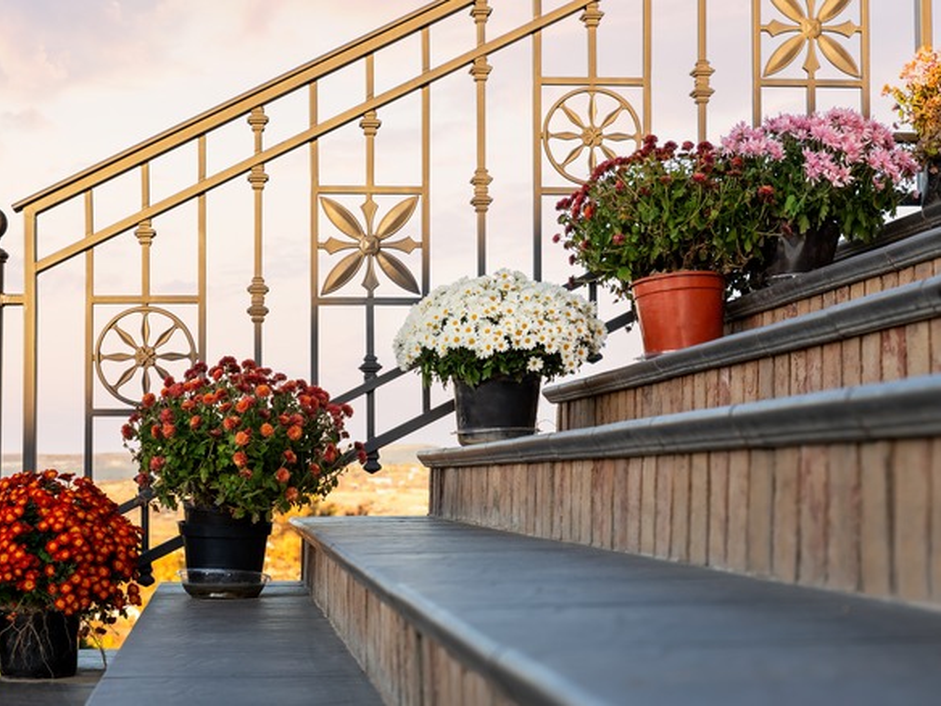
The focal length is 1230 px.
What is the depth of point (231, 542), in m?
3.363
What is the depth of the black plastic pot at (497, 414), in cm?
350.8
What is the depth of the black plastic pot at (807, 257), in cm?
343.8
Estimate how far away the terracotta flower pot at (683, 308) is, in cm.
331.1
